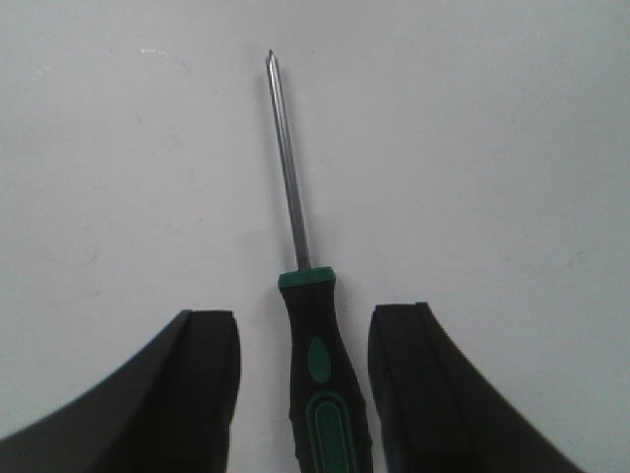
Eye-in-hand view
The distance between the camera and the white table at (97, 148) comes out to 24cm.
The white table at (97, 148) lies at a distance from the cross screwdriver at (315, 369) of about 15cm.
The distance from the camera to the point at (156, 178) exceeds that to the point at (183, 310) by 13cm.
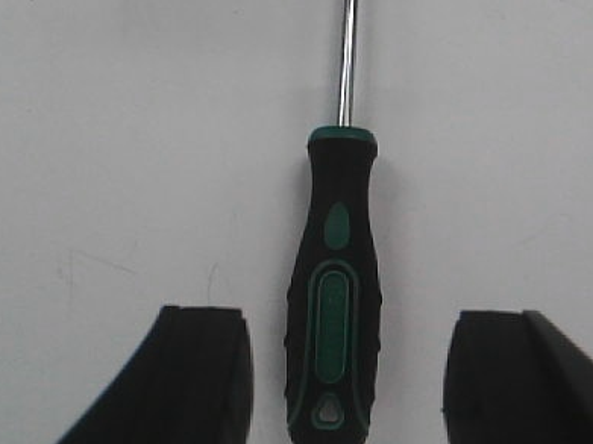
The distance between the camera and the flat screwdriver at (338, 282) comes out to 24cm.
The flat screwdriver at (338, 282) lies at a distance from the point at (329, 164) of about 4cm.
